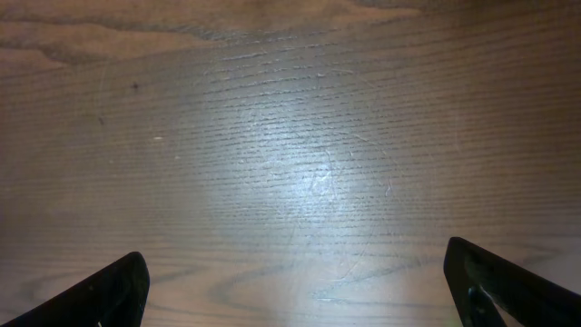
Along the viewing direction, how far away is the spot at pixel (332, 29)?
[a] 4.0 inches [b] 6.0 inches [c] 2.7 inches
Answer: [b]
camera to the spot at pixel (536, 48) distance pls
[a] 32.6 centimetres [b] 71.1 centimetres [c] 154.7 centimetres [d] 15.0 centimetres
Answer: [d]
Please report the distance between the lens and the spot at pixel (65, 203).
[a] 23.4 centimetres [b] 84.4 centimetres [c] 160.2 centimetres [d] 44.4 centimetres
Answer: [a]
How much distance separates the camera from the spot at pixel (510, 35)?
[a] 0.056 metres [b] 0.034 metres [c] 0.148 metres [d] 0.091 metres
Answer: [c]
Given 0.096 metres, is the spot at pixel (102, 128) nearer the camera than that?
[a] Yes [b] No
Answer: [b]
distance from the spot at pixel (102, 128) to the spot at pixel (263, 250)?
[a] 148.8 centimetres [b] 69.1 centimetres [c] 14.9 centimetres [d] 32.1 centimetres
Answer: [c]
